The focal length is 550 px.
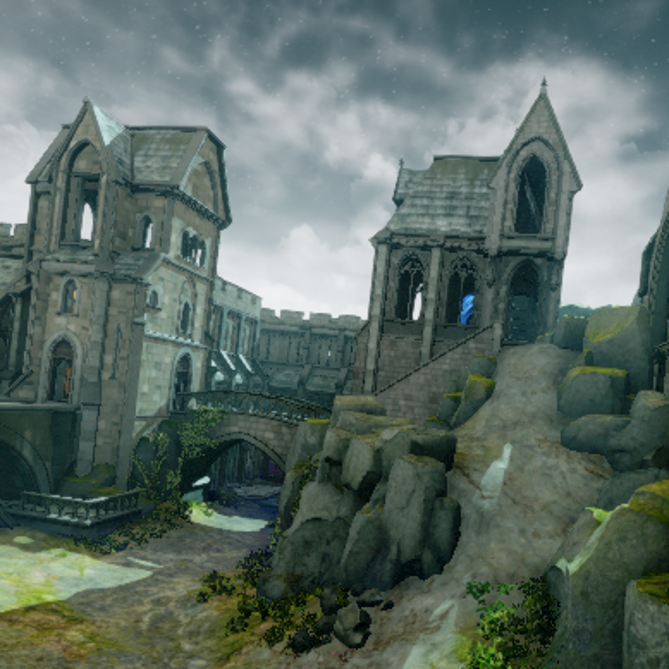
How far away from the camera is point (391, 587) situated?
1694 cm

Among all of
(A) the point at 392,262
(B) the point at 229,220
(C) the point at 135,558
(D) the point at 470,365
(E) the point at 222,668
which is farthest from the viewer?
(B) the point at 229,220

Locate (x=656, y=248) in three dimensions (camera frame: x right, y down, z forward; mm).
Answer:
(16898, -4505, 27716)

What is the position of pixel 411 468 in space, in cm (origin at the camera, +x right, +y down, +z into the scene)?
(260, 445, 1766)

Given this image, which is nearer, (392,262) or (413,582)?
(413,582)

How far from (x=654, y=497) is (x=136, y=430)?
26.9 meters

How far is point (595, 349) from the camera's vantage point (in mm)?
24703

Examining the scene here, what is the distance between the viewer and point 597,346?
2468 centimetres

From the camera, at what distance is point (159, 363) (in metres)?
33.5

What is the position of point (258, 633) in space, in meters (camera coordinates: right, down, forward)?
(-2.41, 9.68, 17.23)

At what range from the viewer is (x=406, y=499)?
57.5 ft

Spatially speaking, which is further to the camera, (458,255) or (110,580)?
(458,255)

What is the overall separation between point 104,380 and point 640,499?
92.7 feet

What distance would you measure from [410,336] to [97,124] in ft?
69.3

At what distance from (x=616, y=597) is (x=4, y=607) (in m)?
18.5

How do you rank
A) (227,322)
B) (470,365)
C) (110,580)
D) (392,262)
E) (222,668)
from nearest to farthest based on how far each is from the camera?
(222,668) → (110,580) → (470,365) → (392,262) → (227,322)

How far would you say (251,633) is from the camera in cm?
1736

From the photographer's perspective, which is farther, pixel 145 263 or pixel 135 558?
pixel 145 263

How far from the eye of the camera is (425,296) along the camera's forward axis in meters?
34.3

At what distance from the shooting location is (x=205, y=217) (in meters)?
37.8

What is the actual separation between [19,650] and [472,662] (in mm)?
12148

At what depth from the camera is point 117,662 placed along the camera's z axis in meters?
15.7

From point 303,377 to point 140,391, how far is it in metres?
20.3
